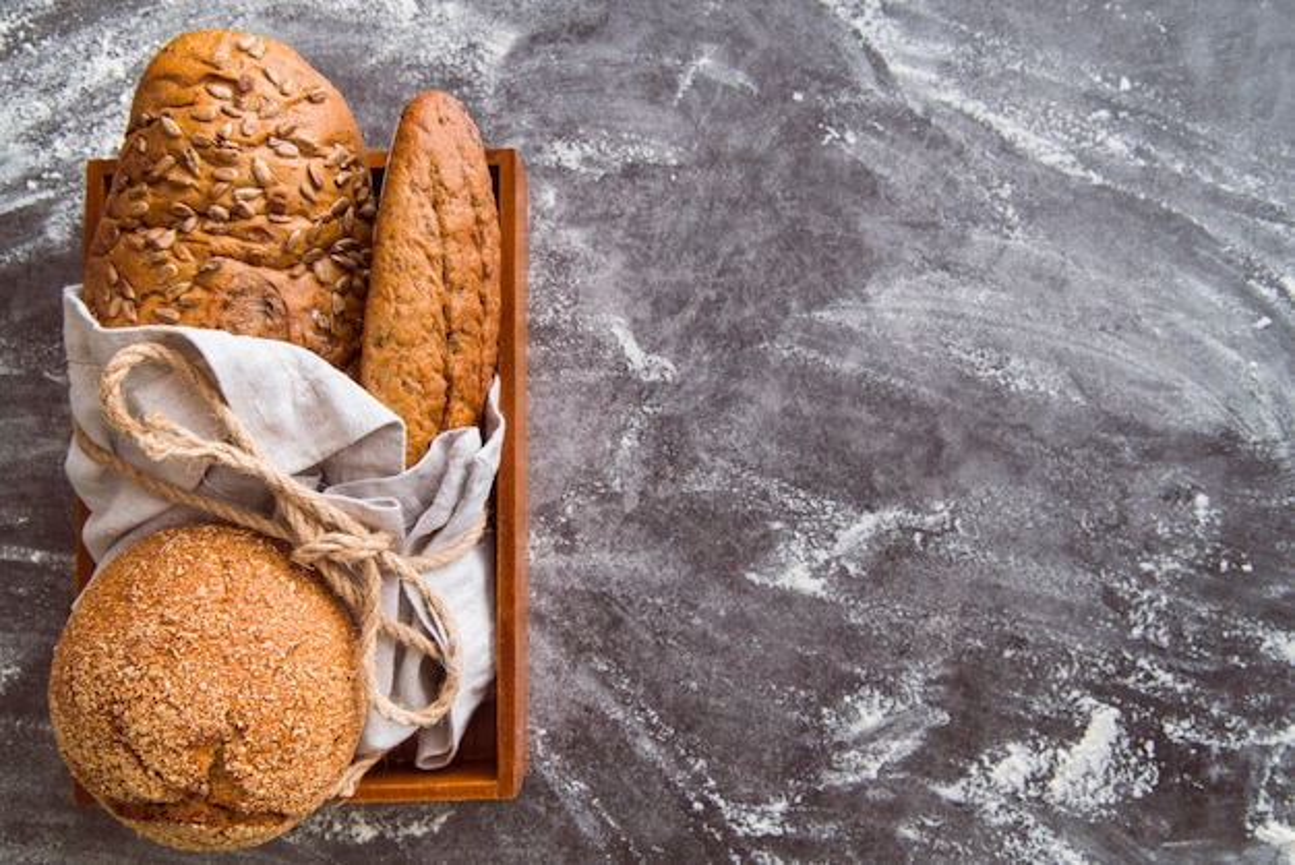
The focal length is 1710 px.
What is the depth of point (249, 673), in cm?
68.0
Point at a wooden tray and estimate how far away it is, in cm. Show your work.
Location: (507, 708)
Endpoints: (383, 156), (476, 795)
Size in the image = sqrt((476 - 383)^2 + (795 - 156)^2) = 646 px
Actual size: about 29.1 cm
Distance = focal length * actual size / size in the image = 1710 * 29.1 / 646 = 77.0 cm
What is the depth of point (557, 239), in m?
0.86
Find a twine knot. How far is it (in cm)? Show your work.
Location: (292, 526)
Endpoints: (110, 361), (458, 688)
Size in the image = sqrt((458 - 110)^2 + (688 - 361)^2) = 478 px
Actual size: about 19.7 cm
Distance = focal length * actual size / size in the image = 1710 * 19.7 / 478 = 70.5 cm
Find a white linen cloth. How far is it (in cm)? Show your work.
Location: (325, 464)
Endpoints: (65, 319), (491, 613)
Size in the image = sqrt((491 - 65)^2 + (613 - 319)^2) = 518 px
Actual size: about 22.0 cm
Distance = focal length * actual size / size in the image = 1710 * 22.0 / 518 = 72.6 cm
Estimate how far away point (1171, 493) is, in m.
0.88
